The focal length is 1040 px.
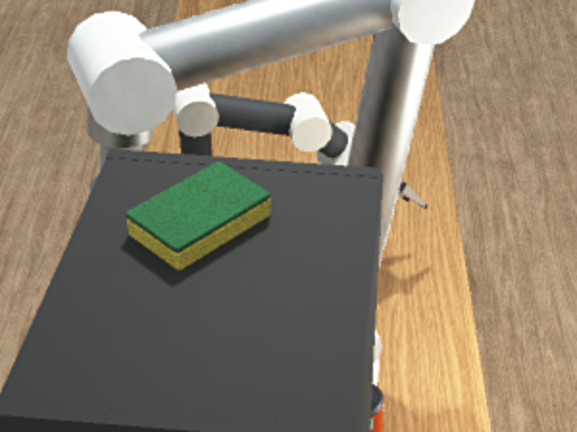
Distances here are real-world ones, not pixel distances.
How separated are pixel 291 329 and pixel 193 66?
35.9 cm

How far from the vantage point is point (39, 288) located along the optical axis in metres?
2.882

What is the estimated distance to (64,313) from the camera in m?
0.873

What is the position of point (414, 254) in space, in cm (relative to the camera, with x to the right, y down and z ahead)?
(20.8, 6.4, 171.5)

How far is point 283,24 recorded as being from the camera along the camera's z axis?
3.605 ft

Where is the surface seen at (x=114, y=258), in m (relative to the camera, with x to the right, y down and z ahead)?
(-0.152, 0.037, 0.926)

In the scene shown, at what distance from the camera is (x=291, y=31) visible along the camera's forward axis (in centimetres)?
110.2

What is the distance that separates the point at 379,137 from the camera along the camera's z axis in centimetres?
122.3

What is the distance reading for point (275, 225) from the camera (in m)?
0.957

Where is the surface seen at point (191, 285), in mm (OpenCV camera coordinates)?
(-83, 59, 897)

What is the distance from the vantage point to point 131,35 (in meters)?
1.091

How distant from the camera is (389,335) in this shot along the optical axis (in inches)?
61.91

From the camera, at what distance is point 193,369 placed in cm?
82.2
